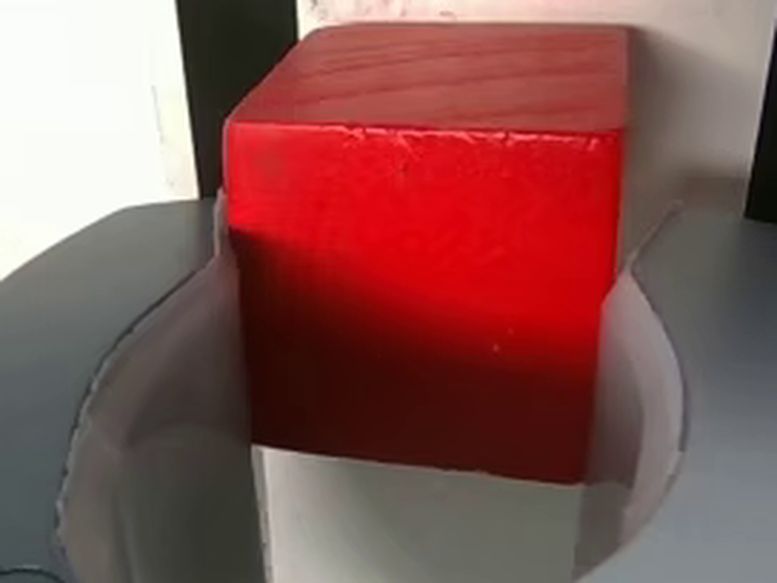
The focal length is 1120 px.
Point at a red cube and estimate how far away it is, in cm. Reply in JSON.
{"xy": [418, 170], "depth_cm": 11.1}
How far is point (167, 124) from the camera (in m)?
0.17
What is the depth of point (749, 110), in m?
0.14
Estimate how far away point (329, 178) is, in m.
0.11
